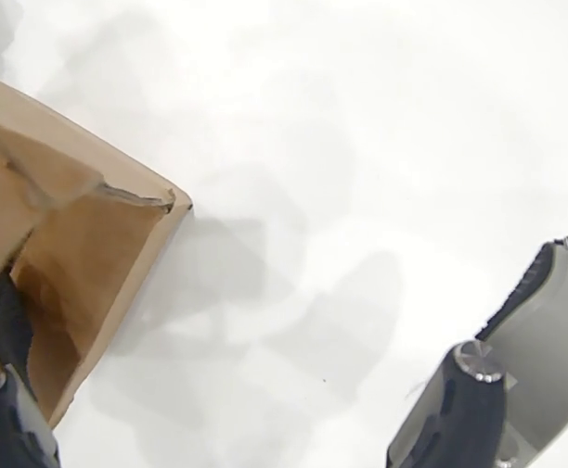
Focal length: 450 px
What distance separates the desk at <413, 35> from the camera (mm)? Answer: 198 millimeters
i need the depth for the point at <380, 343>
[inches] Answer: 8.2 inches
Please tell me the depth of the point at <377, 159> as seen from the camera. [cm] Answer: 20.0 centimeters
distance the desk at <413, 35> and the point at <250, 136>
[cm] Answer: 8.6 centimeters
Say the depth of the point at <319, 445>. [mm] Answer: 207 millimeters
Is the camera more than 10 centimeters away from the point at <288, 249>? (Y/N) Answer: Y
